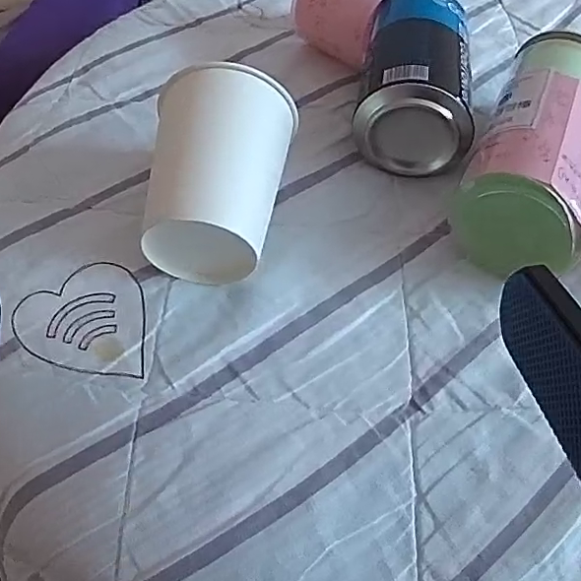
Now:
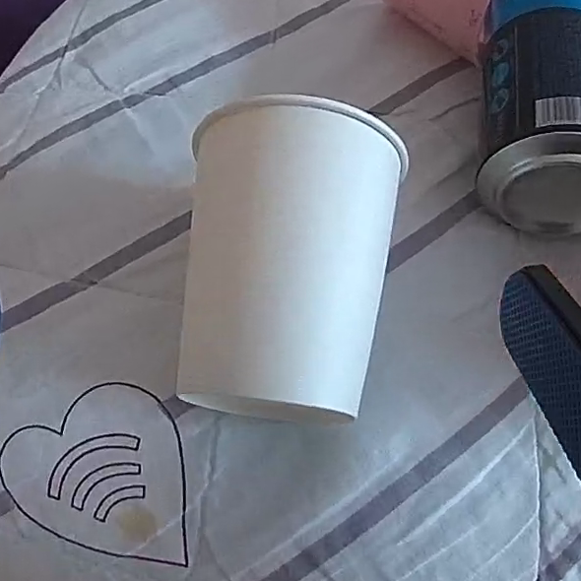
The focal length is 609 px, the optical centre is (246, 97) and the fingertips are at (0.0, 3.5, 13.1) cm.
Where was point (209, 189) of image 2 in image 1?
[164, 127]
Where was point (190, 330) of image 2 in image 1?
[148, 215]
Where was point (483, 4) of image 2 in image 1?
[363, 25]
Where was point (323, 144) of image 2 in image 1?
[233, 90]
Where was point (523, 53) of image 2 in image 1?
[383, 47]
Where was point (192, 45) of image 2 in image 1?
[164, 70]
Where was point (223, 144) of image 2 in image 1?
[172, 96]
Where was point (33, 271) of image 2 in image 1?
[48, 202]
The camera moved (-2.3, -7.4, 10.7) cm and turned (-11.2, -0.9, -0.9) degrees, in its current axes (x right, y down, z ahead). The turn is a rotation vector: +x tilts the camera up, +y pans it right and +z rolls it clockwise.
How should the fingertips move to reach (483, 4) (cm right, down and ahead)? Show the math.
Same point in image 1: (363, 25)
Lens distortion: too large to triangulate
Depth by eye ≈ 24.6 cm
Right of the camera ≈ 10.2 cm
Down from the camera ≈ -4.0 cm
From the fingertips = (right, down, depth) - fingertips = (10.2, -4.0, 24.6) - (0.0, 3.5, 13.1) = (10.2, -7.5, 11.5) cm
Is that point where the fingertips would close? no
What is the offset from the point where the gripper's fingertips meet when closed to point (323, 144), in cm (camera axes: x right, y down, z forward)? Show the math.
Same point in image 1: (233, 90)
Lens distortion: small
Corrected for the turn = (233, 90) rotated by (11.2, 0.9, 0.9) degrees = (243, -31)
Parallax in y = -31 - 144 = -175 px
Pixels from centre = -31 - 97 = -128 px
Depth = (focal length · move down - pixels from centre · move ahead) / parallax = (609 · (-7.4) - (-128) · 10.7) / (-175) = (-4506.6 - (-1369.6)) / (-175) = -3137 / (-175) = 17.9 cm
Right of the camera = (x - centre x) · depth / focal length = (323 - 246) · 17.9 / 609 = 2.3 cm
Down from the camera = (y - centre y) · depth / focal length = (144 - 97) · 17.9 / 609 = 1.4 cm
From the fingertips = (right, down, depth) - fingertips = (2.3, 1.4, 17.9) - (0.0, 3.5, 13.1) = (2.3, -2.1, 4.8) cm
Is that point where the fingertips would close? no
